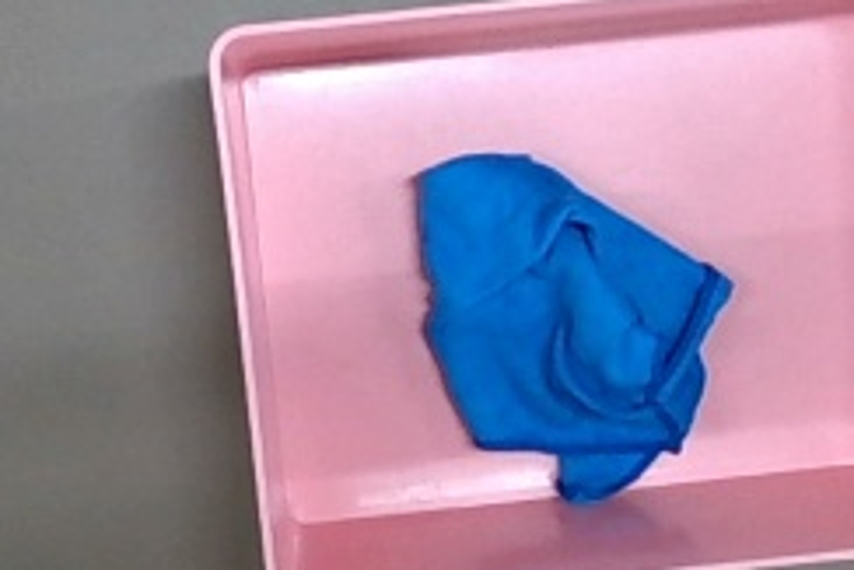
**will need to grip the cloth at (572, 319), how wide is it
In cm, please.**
14.7 centimetres

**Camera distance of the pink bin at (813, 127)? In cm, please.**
62.4 centimetres

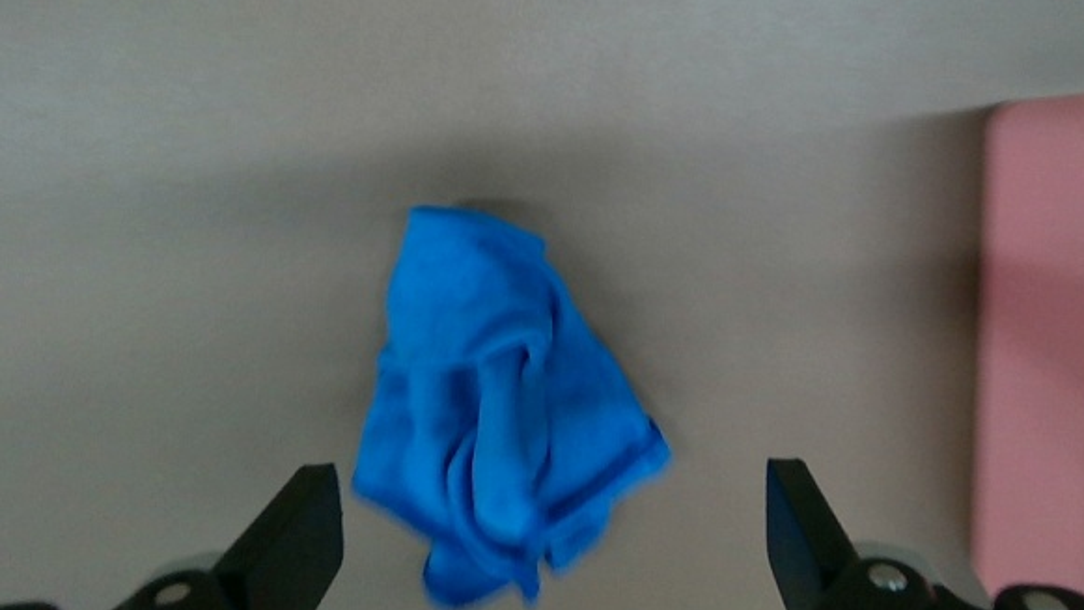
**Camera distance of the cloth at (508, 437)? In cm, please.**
24.5 centimetres

